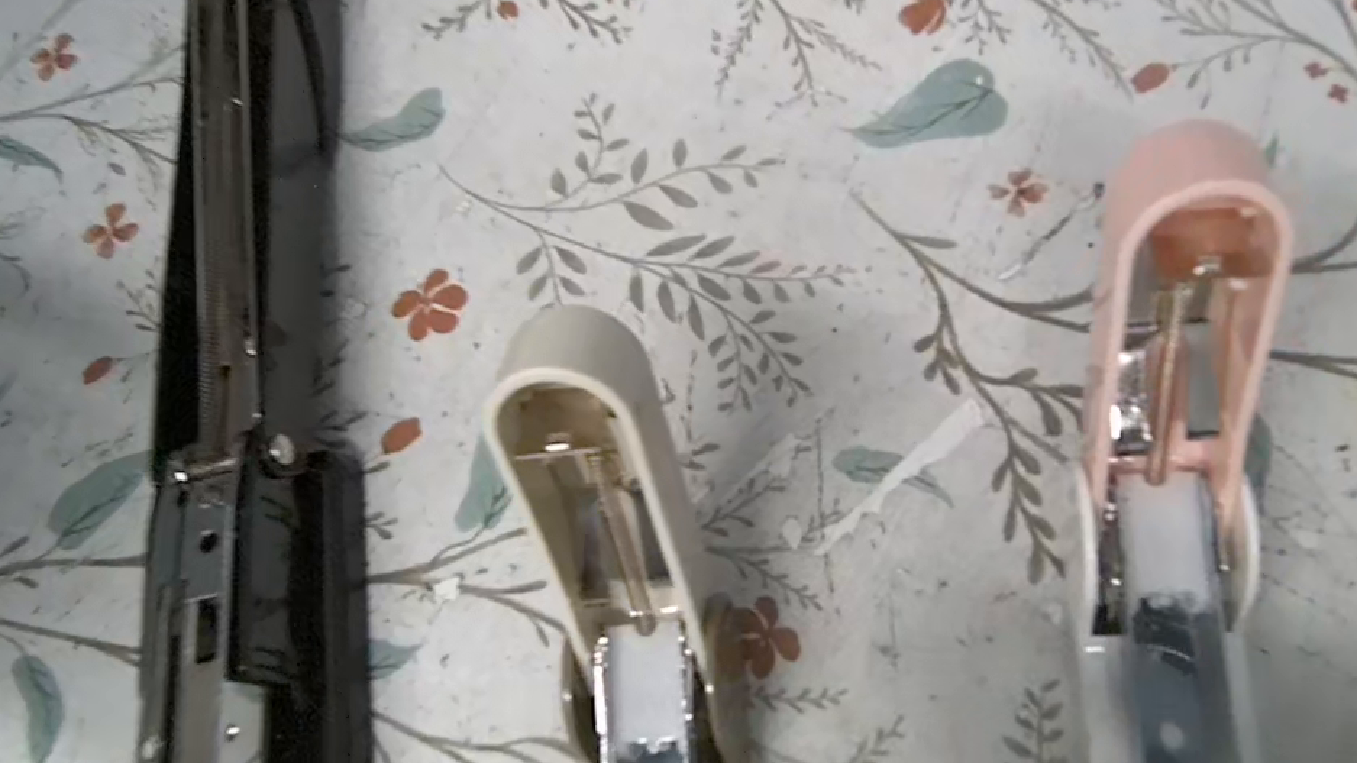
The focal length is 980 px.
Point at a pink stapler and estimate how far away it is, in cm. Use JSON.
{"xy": [1191, 228], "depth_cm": 12.6}
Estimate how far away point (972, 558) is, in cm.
18.5
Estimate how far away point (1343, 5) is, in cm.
20.8
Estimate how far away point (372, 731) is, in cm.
19.3
